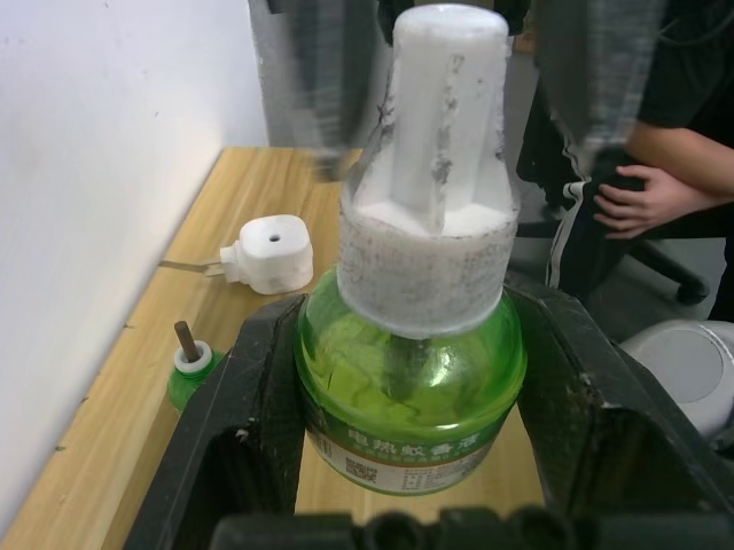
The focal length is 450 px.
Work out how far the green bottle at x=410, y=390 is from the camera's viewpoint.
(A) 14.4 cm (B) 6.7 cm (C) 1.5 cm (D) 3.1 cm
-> B
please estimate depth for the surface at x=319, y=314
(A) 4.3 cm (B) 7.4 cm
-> B
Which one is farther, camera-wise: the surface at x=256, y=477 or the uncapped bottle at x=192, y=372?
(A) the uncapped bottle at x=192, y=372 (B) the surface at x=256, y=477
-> A
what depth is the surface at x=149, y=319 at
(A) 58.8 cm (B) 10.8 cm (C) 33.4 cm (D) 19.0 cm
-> C
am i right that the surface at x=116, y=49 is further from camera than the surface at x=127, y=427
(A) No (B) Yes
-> B
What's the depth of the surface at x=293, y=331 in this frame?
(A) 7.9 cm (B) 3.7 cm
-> A
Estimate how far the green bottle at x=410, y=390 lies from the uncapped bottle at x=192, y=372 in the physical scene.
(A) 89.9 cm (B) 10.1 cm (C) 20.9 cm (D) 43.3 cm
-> C
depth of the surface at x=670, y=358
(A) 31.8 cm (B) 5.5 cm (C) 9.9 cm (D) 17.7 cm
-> A
